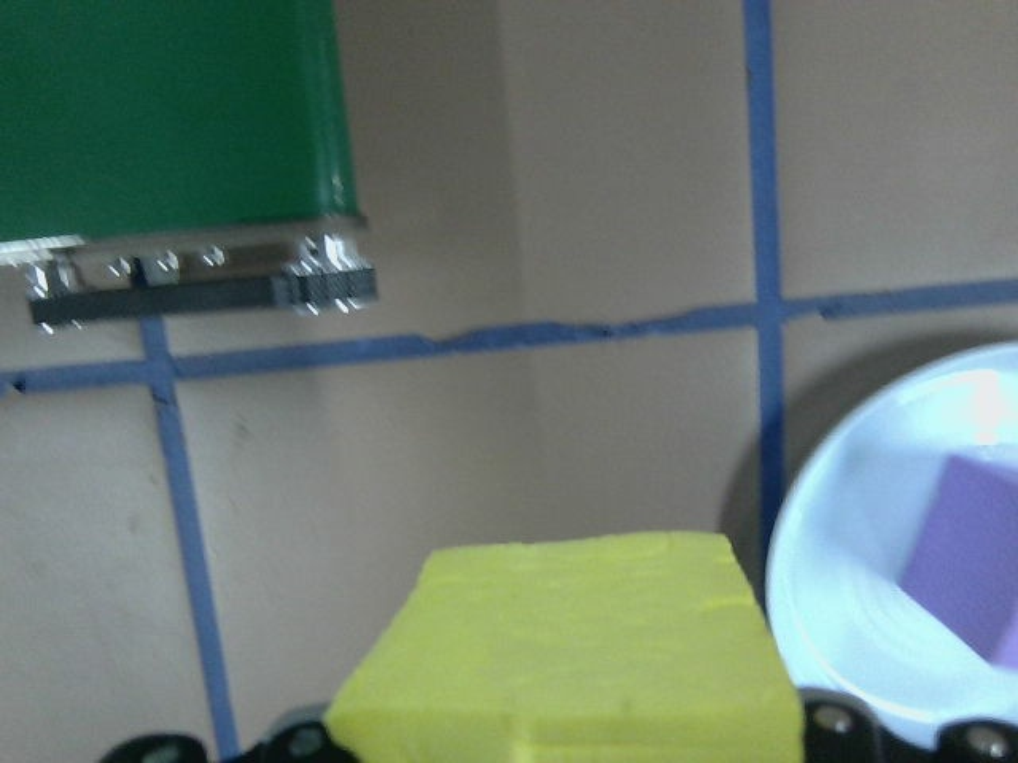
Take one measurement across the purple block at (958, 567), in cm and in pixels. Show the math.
Actual span: about 6.9 cm
Edges: (958, 457), (958, 635)
Span in pixels = 635 - 457 = 178 px
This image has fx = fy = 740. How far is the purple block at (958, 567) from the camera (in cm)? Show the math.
Depth = focal length * actual span / span in pixels = 740 * 6.9 / 178 = 28.7 cm
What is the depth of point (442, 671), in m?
0.12
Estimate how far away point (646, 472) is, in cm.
32.2
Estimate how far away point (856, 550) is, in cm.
30.8
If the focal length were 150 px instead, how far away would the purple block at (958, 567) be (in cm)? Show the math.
Depth = focal length * actual span / span in pixels = 150 * 6.9 / 178 = 5.8 cm
